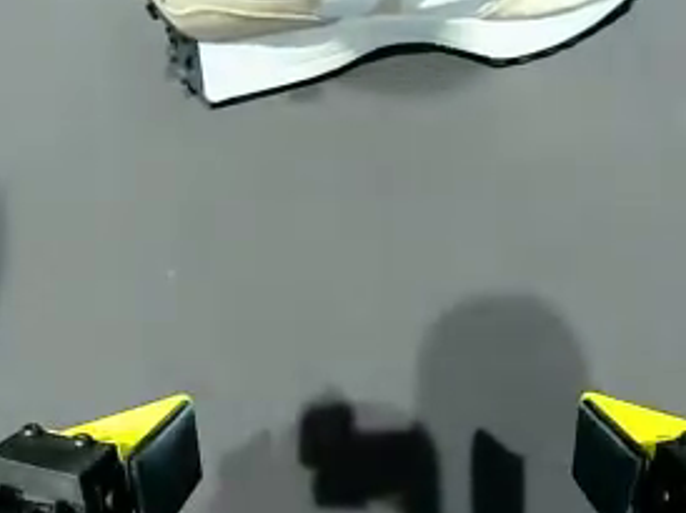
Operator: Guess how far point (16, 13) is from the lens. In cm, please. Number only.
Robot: 32.6
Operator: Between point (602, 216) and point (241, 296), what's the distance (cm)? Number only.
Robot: 17.2
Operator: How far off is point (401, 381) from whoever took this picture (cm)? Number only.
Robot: 22.0
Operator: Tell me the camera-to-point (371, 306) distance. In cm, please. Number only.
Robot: 23.1
